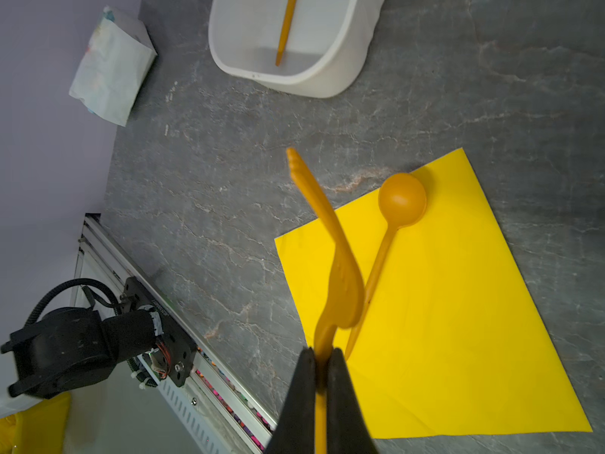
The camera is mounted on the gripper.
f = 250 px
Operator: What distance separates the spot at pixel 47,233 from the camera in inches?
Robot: about 21.6 inches
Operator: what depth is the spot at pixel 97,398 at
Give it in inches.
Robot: about 21.9 inches
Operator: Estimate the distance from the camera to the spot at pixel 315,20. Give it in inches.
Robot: about 10.3 inches
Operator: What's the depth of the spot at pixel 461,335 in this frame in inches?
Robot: about 7.8 inches
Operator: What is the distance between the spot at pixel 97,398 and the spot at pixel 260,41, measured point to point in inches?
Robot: about 27.3 inches
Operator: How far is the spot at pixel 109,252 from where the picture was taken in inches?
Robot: about 20.9 inches
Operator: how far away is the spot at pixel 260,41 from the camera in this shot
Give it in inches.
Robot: about 11.7 inches
